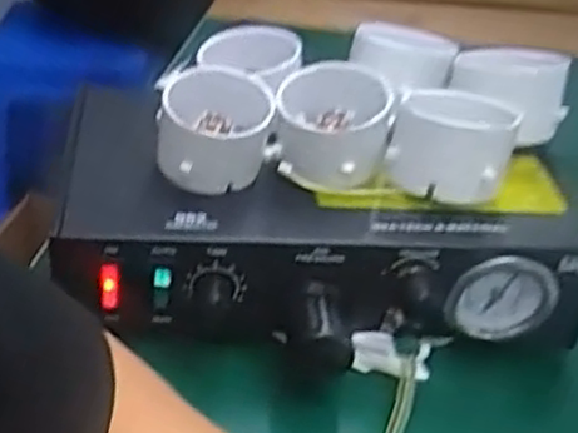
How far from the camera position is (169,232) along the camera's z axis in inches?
15.47

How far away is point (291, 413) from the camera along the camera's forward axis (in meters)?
0.419

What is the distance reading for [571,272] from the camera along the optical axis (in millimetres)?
416

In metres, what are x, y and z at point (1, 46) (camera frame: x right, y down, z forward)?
(-0.459, -0.276, 1.408)

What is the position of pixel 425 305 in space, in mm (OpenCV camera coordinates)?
(57, 40, 412)

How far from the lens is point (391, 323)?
1.369 ft

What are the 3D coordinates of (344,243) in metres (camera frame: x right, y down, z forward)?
(0.022, 0.012, 0.402)

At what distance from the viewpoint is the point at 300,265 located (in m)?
0.402

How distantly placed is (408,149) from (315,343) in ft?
0.328

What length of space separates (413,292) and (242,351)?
0.260 feet

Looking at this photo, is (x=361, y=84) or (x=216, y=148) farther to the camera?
(x=361, y=84)

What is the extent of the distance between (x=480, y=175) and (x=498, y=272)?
1.70 inches

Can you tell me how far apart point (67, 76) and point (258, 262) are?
1072 millimetres

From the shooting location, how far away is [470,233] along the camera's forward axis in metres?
0.416

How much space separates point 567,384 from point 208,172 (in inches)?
7.51

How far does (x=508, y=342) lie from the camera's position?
43.9 centimetres

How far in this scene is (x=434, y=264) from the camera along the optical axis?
0.408 metres

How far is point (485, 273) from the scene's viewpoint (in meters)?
0.416

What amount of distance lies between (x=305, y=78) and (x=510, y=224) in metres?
0.113
